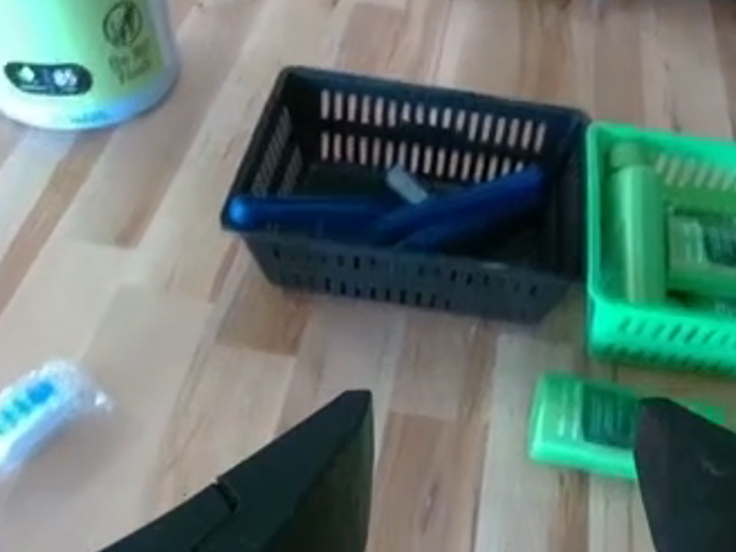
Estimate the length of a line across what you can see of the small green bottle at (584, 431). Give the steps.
True span ≈ 3.6 cm
Opposite edges: (577, 468), (595, 382)
Apparent span = √((595 - 577)² + (468 - 382)²) = 88 px
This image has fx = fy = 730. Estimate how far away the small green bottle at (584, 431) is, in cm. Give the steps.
Depth = focal length × true span / apparent span = 730 × 3.6 / 88 = 29.9 cm
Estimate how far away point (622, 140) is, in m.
0.354
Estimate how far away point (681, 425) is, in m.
0.093
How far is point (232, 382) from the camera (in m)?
0.320
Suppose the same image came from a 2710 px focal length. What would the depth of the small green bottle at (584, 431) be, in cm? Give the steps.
Depth = focal length × true span / apparent span = 2710 × 3.6 / 88 = 110.9 cm
